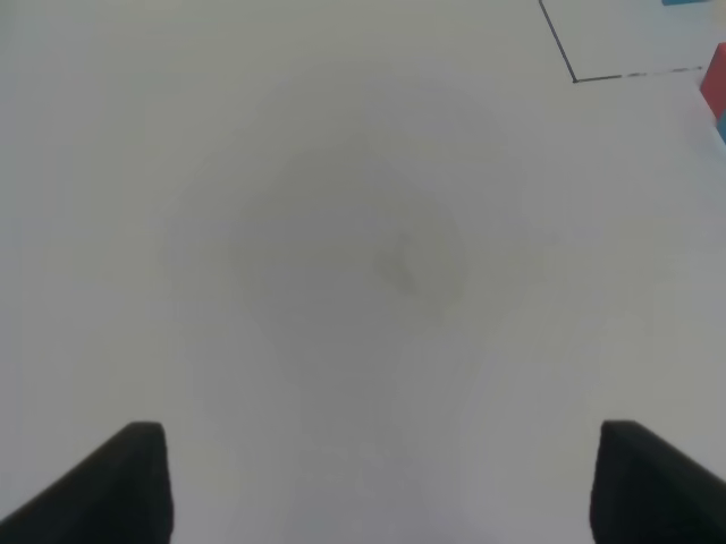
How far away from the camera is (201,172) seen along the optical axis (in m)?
0.478

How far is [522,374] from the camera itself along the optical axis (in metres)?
0.382

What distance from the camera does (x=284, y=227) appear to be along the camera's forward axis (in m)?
0.448

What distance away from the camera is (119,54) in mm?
555

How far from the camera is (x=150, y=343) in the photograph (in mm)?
400

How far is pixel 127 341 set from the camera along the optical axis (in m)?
0.402

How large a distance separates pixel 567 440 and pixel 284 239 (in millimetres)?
207

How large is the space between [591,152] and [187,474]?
332mm

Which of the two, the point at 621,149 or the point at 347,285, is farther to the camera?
the point at 621,149

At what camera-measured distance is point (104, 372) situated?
1.280 feet

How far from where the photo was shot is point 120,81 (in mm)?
536

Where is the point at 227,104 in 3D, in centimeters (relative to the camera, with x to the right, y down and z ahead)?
(-10.0, -12.2, 51.7)

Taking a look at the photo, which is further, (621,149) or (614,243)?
(621,149)

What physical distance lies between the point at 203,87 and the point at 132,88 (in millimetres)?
55

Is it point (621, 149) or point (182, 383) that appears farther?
point (621, 149)

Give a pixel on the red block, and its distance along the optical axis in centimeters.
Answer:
(717,74), 48.8 centimeters

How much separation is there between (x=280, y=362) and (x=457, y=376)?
0.327 feet

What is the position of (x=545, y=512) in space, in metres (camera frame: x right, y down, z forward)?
(0.089, 0.119, 0.339)
